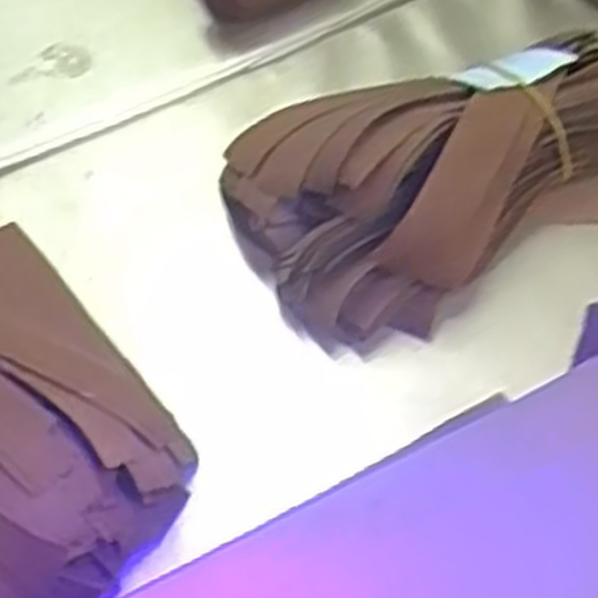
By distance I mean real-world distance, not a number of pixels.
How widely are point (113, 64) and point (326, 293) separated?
0.508ft

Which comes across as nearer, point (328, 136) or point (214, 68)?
point (328, 136)

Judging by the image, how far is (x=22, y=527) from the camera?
0.293 m

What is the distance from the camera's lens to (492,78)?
39.1 cm

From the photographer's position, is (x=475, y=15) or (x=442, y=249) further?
(x=475, y=15)

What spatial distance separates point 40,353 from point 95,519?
0.188 feet

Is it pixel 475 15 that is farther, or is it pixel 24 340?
pixel 475 15

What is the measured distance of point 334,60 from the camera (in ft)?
1.489

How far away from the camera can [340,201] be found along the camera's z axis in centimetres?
35.9

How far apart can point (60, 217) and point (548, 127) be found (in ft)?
0.590

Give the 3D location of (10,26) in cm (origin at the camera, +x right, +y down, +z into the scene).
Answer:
(-12.6, -11.9, 45.7)

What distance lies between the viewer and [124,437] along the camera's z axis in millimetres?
311

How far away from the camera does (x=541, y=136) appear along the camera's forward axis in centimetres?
37.1

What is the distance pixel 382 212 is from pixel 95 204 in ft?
0.373

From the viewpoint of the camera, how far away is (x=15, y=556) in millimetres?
290

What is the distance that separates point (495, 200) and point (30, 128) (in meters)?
0.188

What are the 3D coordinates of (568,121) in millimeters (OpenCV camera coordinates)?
(94, -63, 377)

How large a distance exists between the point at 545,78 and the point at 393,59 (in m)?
0.092

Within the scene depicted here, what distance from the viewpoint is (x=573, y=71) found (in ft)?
1.278

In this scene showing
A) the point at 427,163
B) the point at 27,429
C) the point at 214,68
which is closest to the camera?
the point at 27,429

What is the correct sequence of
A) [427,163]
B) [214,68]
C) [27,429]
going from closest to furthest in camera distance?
[27,429]
[427,163]
[214,68]

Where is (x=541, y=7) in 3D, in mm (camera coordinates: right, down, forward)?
(109, -132, 484)

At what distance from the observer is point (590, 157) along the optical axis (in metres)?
0.397
